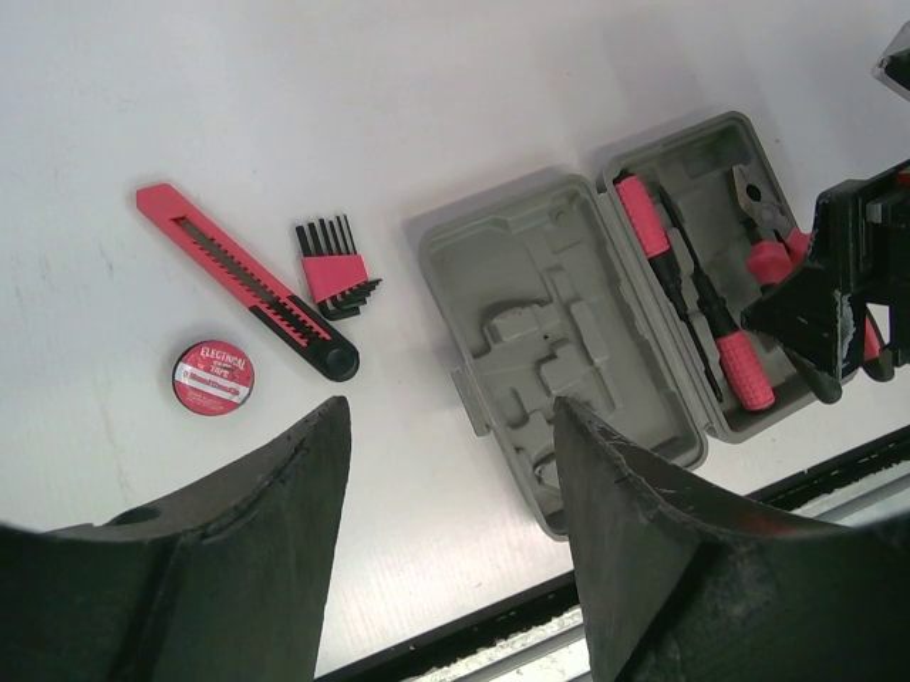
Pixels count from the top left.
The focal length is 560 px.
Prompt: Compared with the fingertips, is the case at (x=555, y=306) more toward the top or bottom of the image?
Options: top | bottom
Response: top

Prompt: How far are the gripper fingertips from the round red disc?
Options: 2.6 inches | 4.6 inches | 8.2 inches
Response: 8.2 inches

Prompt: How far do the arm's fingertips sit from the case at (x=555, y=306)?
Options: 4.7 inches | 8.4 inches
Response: 8.4 inches

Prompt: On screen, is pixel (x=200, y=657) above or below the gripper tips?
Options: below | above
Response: below

